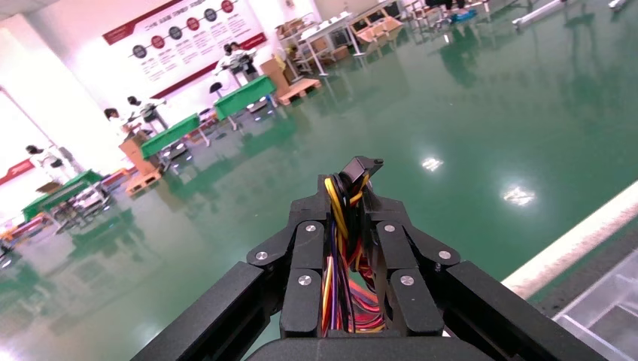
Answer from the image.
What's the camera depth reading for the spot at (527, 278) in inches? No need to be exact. 14 inches
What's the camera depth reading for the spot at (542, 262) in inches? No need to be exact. 14 inches
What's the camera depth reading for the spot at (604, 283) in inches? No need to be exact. 13 inches
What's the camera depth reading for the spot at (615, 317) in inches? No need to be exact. 14 inches
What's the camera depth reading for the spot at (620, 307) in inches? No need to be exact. 14 inches
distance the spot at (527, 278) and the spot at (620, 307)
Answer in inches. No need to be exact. 4 inches
